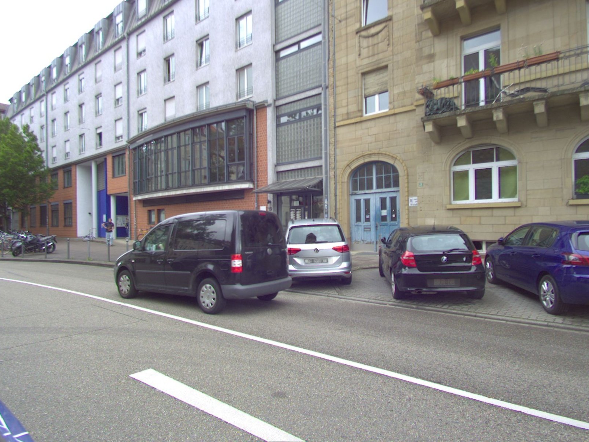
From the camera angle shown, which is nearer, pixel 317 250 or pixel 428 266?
pixel 428 266

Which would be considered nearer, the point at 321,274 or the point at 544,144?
the point at 321,274

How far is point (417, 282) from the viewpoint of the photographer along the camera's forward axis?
6.89m

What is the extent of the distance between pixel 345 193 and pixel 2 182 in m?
31.3

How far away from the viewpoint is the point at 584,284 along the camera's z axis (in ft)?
18.4

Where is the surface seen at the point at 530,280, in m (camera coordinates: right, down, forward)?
(4.37, 1.07, 6.96)

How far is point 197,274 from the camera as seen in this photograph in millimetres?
6490

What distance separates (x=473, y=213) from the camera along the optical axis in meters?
12.3

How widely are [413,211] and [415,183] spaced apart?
3.34 ft

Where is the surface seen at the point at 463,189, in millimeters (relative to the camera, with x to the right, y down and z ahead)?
(5874, -1053, 13008)

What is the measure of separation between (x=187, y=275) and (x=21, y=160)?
1309 inches

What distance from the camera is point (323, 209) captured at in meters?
16.3

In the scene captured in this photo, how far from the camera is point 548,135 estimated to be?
10978mm

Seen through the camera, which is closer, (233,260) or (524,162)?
(233,260)

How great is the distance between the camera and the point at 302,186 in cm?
1571

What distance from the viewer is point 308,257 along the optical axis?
28.1ft

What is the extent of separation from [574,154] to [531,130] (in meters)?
1.29

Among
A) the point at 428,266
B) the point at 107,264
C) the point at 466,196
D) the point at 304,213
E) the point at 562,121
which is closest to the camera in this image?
the point at 428,266

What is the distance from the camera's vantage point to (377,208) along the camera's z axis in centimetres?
1513

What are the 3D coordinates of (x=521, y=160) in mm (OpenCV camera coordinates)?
(6923, -1795, 11434)

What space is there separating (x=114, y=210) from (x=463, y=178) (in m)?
26.9

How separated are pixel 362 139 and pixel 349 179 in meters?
1.70

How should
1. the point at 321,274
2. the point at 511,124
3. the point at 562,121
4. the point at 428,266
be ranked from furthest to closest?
1. the point at 511,124
2. the point at 562,121
3. the point at 321,274
4. the point at 428,266
